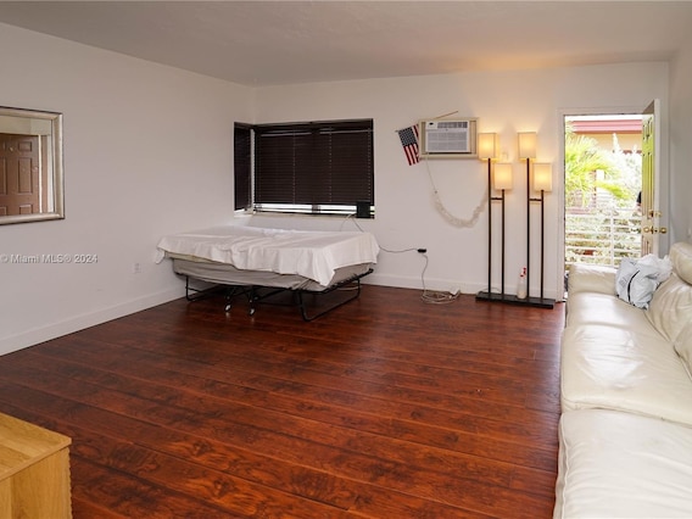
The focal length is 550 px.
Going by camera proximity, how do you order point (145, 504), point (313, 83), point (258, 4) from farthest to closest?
point (313, 83) → point (258, 4) → point (145, 504)

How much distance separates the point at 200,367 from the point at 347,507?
6.31ft

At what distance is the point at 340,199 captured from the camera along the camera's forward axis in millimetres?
6747

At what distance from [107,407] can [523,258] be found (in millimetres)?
4411

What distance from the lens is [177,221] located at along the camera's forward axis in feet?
18.8

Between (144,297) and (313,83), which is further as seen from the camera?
(313,83)

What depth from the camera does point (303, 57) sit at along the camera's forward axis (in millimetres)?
5171

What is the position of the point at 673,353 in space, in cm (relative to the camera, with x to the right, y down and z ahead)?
(159, 46, 272)

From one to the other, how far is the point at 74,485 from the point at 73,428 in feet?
2.02

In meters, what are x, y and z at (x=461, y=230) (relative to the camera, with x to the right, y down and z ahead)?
(1.28, -0.32, 6.18)

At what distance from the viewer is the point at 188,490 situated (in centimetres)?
230

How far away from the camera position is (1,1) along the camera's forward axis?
3477 mm

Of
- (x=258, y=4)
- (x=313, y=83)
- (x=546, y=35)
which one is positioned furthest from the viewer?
(x=313, y=83)

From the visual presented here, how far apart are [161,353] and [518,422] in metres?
2.56

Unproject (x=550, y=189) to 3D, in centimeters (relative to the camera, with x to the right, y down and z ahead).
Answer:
(204, -70, 556)

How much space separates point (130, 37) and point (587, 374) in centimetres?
408

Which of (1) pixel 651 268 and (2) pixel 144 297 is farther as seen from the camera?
(2) pixel 144 297

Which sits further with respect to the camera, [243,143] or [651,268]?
[243,143]

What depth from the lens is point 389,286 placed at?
6.52 meters

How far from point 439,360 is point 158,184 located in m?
3.30

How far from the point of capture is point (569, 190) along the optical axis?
7.53 meters

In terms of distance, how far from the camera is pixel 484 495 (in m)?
2.28
